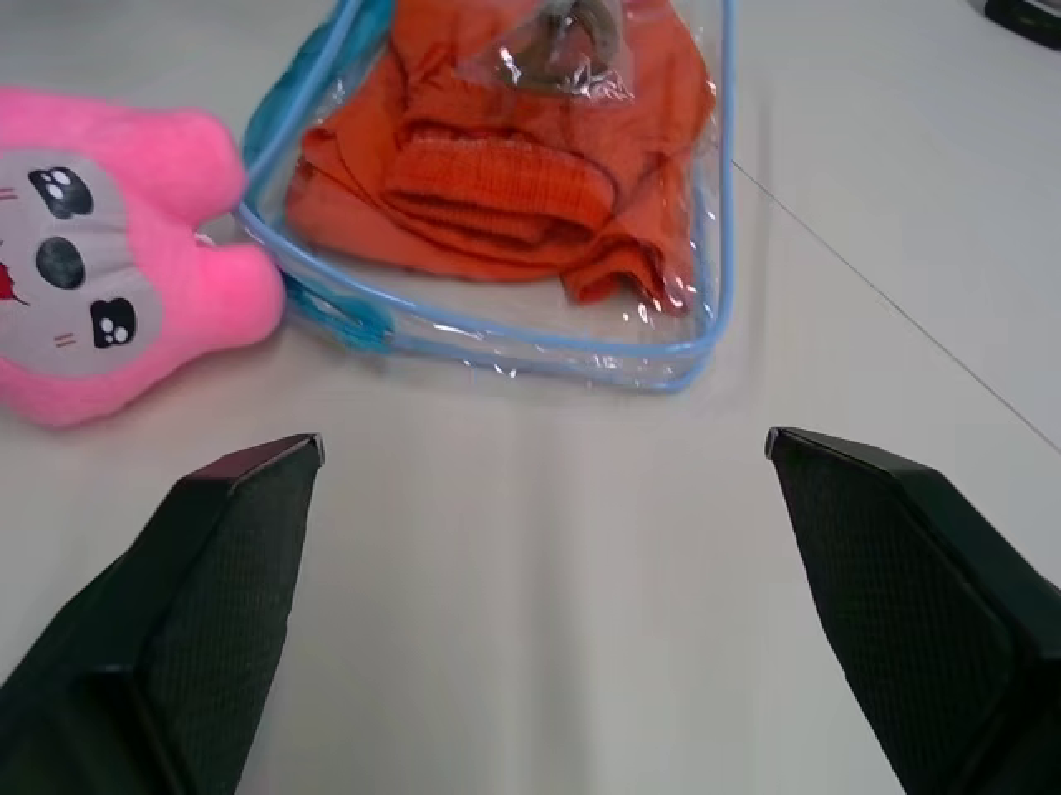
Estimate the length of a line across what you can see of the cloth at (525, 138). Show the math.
True size ≈ 15.5 cm
Edge pixels: (335, 114), (688, 160)
Apparent size = √((688 − 335)² + (160 − 114)²) = 356 px
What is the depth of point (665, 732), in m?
0.188
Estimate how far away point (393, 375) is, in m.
0.250
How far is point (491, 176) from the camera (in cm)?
26.3
